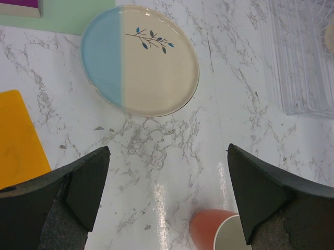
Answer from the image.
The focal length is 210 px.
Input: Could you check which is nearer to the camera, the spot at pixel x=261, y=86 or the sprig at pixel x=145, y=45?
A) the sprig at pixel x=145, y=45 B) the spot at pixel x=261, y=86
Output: A) the sprig at pixel x=145, y=45
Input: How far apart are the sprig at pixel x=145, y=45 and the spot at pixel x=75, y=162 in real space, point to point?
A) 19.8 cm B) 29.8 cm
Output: B) 29.8 cm
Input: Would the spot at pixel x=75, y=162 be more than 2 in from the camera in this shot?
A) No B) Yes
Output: B) Yes
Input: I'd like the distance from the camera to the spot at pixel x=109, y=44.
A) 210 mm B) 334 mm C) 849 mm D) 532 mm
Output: B) 334 mm
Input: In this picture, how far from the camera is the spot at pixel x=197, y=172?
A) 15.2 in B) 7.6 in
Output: A) 15.2 in
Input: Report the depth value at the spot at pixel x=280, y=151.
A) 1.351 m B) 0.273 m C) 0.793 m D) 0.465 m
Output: D) 0.465 m
